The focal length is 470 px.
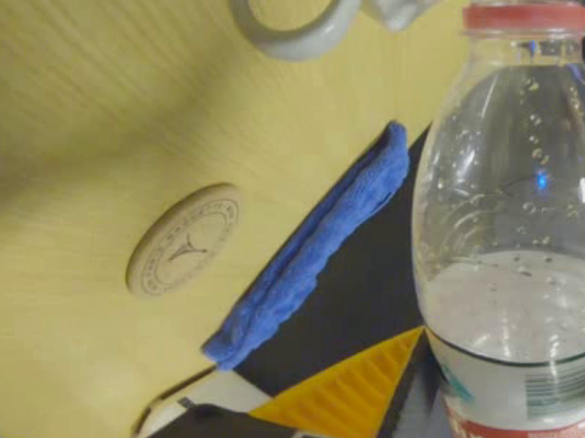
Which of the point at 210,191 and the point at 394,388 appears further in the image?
the point at 210,191

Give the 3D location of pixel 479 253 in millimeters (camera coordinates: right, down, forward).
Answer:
(41, 9, 97)

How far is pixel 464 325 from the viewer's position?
10.6 cm

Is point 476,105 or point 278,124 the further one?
point 278,124

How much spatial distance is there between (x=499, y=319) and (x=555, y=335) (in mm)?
14

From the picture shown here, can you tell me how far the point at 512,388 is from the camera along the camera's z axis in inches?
4.08

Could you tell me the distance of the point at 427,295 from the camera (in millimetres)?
115

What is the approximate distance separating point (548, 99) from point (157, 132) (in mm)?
166

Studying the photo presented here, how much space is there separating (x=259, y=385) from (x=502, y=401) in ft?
2.06

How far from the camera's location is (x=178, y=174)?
24.4 cm

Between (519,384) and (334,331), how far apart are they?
0.60 m

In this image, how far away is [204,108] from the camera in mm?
215

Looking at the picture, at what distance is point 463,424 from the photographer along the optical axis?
12.9cm

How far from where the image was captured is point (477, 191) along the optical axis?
0.308 feet

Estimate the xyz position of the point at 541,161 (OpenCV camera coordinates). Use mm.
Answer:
(52, -13, 85)

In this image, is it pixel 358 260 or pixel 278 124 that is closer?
pixel 278 124

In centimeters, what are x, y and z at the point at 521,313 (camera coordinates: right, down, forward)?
(4.9, 2.6, 9.5)

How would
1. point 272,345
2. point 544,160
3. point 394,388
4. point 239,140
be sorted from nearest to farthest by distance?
point 544,160 → point 394,388 → point 239,140 → point 272,345

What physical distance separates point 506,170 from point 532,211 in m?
0.01

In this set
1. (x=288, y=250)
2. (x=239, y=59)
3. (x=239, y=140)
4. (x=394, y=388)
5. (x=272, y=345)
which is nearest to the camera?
(x=394, y=388)

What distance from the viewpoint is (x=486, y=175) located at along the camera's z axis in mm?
92

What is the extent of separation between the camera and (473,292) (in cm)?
10.1
